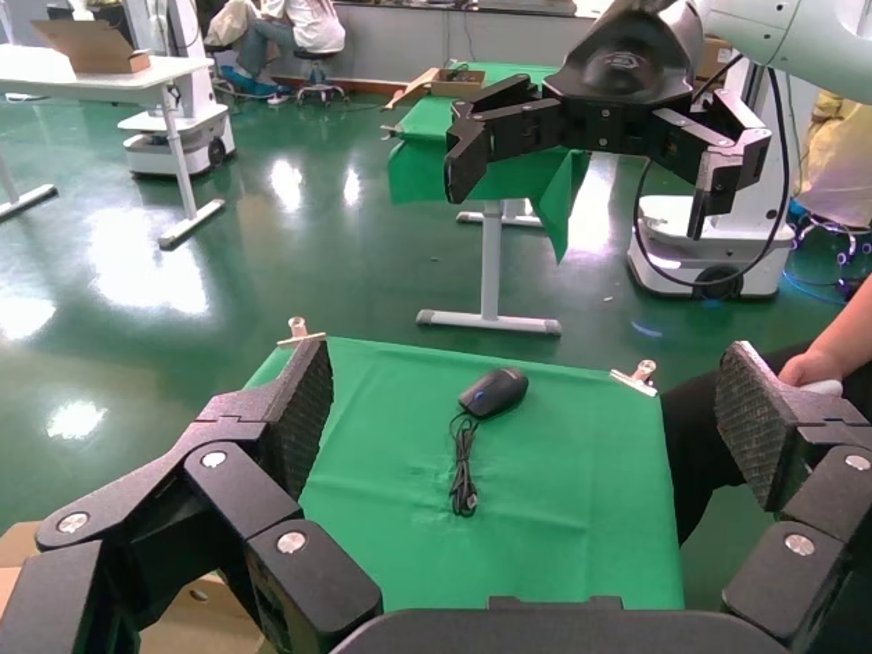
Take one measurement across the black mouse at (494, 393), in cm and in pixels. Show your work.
Physical size ≈ 9.3 cm
Edges: (471, 413), (520, 372)
Size in the image = sqrt((520 - 471)^2 + (413 - 372)^2) = 64 px
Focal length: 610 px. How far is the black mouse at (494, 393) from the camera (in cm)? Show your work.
Distance from the camera = focal length * physical size / size in the image = 610 * 9.3 / 64 = 88.6 cm
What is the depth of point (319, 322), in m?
2.286
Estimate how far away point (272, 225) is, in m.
2.968
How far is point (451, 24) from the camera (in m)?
4.796
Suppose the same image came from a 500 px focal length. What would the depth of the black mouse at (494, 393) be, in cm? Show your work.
Distance from the camera = focal length * physical size / size in the image = 500 * 9.3 / 64 = 72.7 cm
